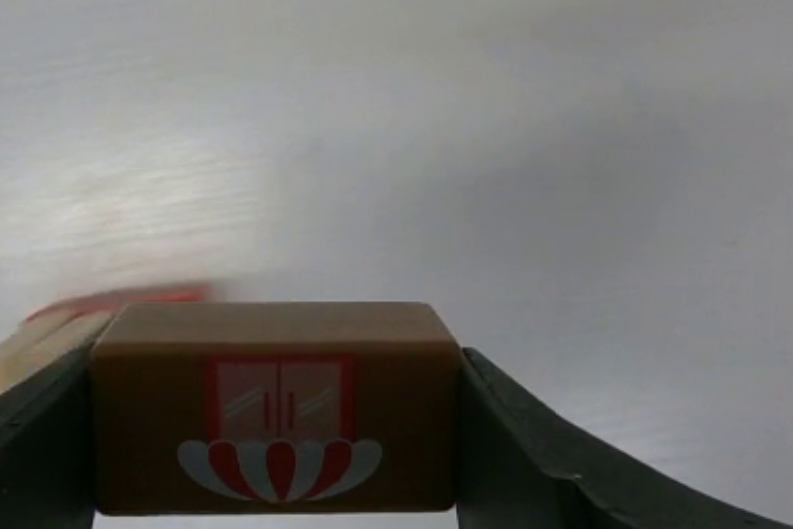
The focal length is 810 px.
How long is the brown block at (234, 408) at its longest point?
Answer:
I'd put the brown block at (234, 408) at 2.2in.
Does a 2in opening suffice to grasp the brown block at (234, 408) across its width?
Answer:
yes
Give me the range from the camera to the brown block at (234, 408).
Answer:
Maybe 5.0in.
